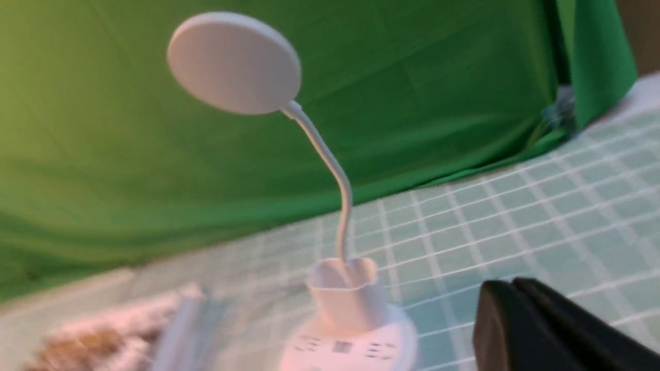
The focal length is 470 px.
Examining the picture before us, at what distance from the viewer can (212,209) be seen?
0.716 metres

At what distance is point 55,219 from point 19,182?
2.96 inches

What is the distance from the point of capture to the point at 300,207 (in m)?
0.699

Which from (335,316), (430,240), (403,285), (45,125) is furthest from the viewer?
(45,125)

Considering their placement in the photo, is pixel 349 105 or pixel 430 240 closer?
pixel 430 240

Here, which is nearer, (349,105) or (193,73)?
(193,73)

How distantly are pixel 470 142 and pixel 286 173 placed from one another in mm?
265

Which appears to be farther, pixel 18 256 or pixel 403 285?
pixel 18 256

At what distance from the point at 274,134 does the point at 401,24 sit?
0.223m

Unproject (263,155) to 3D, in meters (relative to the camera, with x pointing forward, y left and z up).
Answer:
(0.672, 0.097, 0.050)

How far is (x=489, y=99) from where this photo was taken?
0.620 meters

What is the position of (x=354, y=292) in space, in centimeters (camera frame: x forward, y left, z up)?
(41.6, -2.2, -9.1)

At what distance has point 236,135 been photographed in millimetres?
659

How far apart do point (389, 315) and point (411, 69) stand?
31.9 cm

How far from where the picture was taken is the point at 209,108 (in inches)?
25.26

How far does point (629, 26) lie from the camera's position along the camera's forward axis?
677 millimetres

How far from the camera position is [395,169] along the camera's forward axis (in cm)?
66.9

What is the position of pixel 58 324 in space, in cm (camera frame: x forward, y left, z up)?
(66.0, 38.2, -19.0)

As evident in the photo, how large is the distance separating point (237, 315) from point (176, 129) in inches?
10.85

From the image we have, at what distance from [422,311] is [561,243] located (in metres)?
0.164

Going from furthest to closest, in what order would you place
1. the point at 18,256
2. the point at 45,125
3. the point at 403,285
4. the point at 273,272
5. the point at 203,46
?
the point at 18,256 > the point at 45,125 > the point at 273,272 > the point at 403,285 > the point at 203,46

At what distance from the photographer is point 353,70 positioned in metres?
0.604

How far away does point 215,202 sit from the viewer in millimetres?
715
